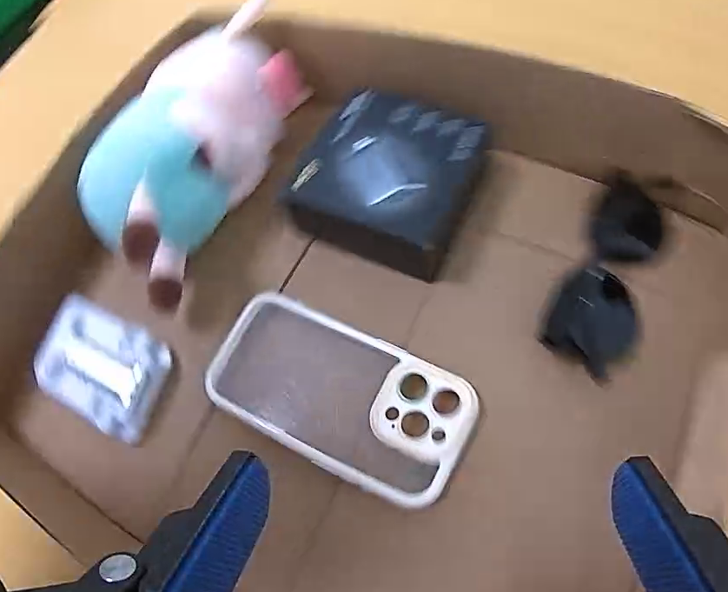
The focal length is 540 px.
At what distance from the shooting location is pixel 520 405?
29.3cm

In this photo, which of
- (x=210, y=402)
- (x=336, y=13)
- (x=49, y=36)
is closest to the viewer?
(x=210, y=402)

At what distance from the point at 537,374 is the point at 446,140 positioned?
16.0 centimetres

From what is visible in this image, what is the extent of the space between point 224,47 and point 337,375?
23.6cm

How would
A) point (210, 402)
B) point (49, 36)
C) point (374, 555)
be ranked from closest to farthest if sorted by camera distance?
1. point (374, 555)
2. point (210, 402)
3. point (49, 36)

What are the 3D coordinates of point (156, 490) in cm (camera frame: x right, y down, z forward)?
(-13.3, 12.0, 30.2)

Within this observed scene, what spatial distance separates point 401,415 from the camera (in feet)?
0.959

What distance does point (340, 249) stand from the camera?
1.177 feet

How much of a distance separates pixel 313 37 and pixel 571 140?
0.664 ft

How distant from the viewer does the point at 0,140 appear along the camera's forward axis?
0.526 m

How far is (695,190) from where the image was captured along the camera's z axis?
11.86 inches

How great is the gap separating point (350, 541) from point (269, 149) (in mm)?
266

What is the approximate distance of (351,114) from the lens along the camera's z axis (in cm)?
36.0

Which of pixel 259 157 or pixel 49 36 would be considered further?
pixel 49 36

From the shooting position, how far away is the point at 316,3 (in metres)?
0.517

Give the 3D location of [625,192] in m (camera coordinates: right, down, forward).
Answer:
(0.171, -0.070, 0.319)

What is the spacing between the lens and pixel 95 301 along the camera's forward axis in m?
0.377

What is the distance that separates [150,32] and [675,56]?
583 millimetres

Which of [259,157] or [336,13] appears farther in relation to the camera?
[336,13]

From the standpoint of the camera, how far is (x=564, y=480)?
10.54 inches

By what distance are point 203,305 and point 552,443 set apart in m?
0.241

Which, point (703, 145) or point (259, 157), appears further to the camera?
point (259, 157)

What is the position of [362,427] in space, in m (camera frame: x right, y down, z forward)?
(-0.002, 0.075, 0.300)
